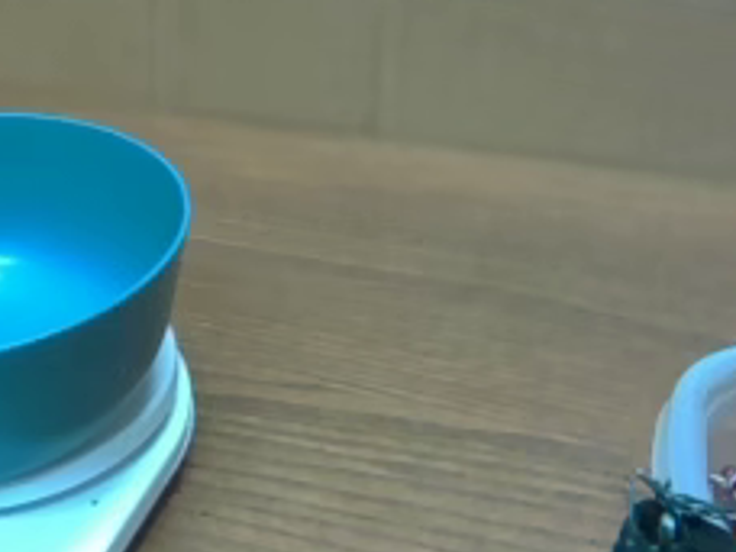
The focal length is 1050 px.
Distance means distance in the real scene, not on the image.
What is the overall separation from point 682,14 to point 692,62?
27 mm

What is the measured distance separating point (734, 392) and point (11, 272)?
248 mm

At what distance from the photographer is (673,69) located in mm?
602

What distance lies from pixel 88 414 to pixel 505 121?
0.39 m

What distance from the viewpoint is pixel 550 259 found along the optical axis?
1.758 ft

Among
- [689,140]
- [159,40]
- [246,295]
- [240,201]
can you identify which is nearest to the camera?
[246,295]

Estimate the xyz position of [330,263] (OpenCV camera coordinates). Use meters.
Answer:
(-0.019, -0.007, 0.518)

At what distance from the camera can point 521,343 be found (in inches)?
18.50

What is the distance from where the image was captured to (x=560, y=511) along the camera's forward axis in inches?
15.14

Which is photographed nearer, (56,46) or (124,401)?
(124,401)

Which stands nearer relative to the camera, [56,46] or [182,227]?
[182,227]

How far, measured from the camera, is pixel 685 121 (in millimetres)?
613

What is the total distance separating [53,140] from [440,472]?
0.19 m

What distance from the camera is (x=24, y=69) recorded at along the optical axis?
0.69m

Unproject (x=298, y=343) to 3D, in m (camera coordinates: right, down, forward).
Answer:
(-0.031, 0.028, 0.456)

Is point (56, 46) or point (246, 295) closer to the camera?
point (246, 295)

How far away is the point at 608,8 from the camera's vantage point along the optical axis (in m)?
0.59

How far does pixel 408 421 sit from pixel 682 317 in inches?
5.76

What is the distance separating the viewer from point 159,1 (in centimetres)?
64.8

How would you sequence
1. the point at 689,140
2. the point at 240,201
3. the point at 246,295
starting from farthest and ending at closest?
the point at 689,140 > the point at 240,201 > the point at 246,295

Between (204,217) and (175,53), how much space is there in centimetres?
16.2

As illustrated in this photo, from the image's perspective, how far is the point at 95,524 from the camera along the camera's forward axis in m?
0.33

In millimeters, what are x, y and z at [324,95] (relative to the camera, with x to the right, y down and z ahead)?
(-28, -111, 653)
